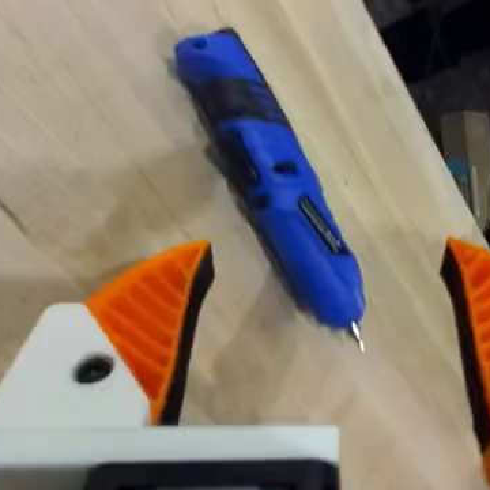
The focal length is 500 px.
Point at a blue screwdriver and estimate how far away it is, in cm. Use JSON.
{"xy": [268, 169], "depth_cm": 19.4}
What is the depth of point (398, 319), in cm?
29.8
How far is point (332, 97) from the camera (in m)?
0.245
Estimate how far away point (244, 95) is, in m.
0.186
